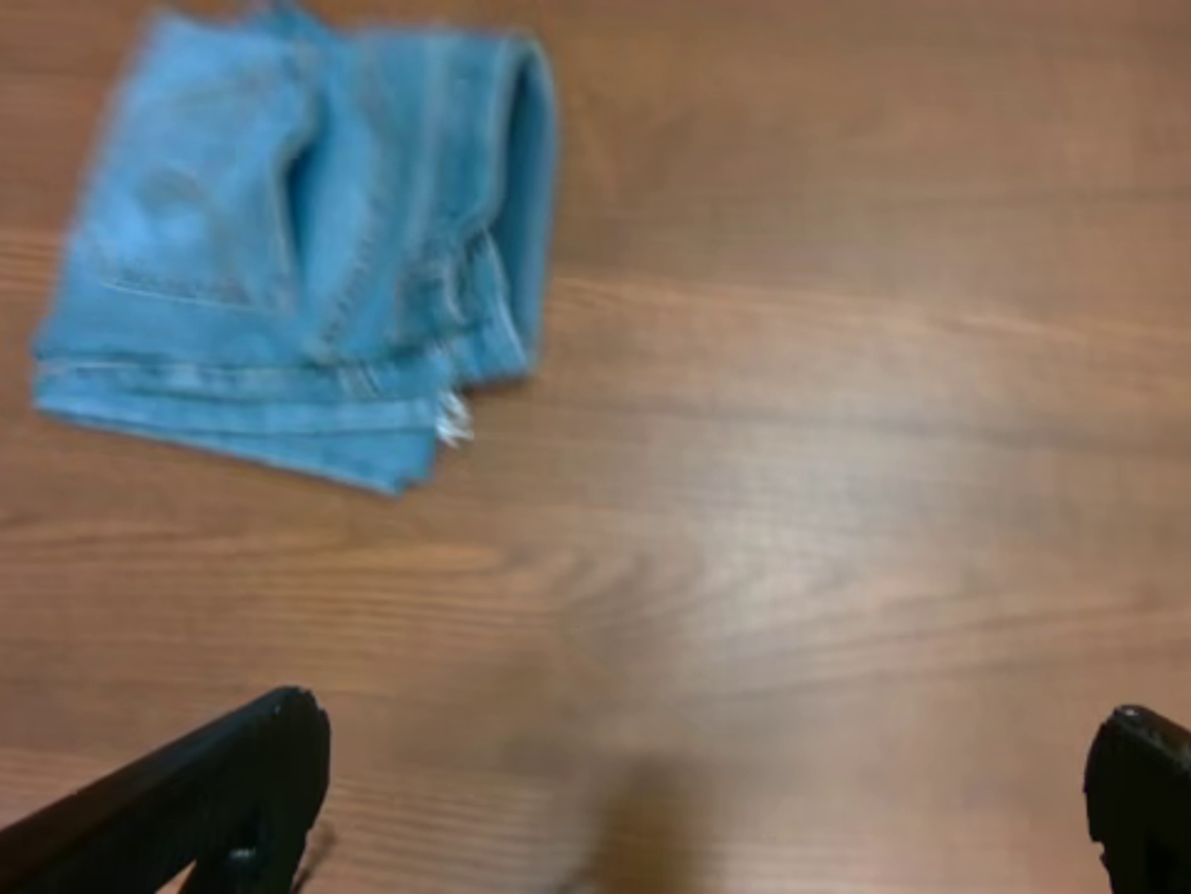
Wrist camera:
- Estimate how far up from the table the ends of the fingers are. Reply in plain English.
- The drop is 35.2 centimetres.
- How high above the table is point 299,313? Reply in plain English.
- Its height is 4.5 centimetres.
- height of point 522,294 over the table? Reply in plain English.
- It's 2.7 centimetres up.
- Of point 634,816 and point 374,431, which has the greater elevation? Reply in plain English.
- It's point 374,431.
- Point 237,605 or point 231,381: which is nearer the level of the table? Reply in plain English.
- Point 237,605 is lower.
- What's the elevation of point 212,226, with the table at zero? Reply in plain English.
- It's 3.7 centimetres up.
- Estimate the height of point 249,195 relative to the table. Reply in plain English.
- Its height is 4.9 centimetres.
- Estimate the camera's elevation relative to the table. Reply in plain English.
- The camera is at 45.2 centimetres.
